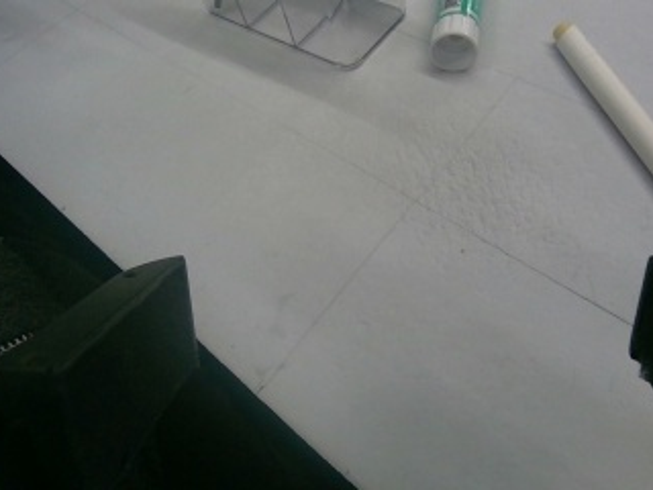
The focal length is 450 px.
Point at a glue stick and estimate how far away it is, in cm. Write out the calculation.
Location: (456, 27)
Opposite edges: (434, 33), (478, 36)
Span in pixels = √((478 − 434)² + (36 − 33)²) = 44 px
Actual span ≈ 2.3 cm
Distance from the camera = focal length × actual span ÷ span in pixels = 450 × 2.3 ÷ 44 = 23.5 cm
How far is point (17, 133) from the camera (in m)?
0.271
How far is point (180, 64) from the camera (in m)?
0.279
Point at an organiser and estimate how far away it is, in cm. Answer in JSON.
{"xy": [337, 29], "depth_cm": 27.1}
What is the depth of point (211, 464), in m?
0.173
